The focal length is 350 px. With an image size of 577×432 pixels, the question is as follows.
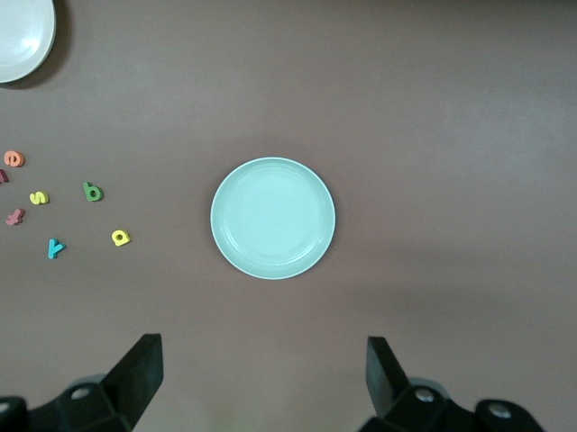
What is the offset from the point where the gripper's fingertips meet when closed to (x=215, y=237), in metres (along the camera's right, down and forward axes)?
(-0.112, -0.028, 0.402)

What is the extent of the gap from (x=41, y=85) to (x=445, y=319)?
30.62 inches

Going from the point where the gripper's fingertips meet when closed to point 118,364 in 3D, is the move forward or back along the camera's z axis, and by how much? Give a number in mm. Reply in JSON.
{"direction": "back", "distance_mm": 41}

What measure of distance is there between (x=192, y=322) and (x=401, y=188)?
0.431 meters

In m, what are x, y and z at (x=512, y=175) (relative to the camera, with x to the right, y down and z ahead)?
(0.363, -0.070, 0.567)

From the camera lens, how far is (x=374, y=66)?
53.9cm

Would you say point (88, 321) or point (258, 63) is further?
point (88, 321)

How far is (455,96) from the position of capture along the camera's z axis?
546 mm

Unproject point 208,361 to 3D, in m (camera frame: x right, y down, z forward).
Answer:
(-0.150, 0.263, 0.634)

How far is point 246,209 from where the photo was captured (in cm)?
57.7

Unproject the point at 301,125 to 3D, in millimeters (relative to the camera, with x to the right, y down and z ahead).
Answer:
(17, -147, 557)

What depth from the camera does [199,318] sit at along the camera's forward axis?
24.36 inches

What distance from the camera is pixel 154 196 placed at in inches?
22.83

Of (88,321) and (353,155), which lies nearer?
(353,155)

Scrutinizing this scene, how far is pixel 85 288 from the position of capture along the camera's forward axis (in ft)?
2.004

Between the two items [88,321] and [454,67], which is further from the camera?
[88,321]

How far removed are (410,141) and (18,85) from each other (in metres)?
0.632

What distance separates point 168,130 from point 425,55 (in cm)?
42.1

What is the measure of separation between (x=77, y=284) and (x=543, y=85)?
84.0 centimetres

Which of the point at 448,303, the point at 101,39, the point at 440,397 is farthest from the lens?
the point at 448,303

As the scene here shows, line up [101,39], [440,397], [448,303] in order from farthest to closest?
1. [448,303]
2. [101,39]
3. [440,397]

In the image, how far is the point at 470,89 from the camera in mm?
544

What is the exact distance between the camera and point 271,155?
565mm

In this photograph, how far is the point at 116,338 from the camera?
0.629m

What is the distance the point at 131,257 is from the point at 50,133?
0.240 meters

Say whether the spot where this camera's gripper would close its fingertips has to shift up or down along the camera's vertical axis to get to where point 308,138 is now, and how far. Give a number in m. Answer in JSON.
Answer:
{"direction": "up", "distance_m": 0.187}

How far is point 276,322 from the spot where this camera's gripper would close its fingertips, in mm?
471
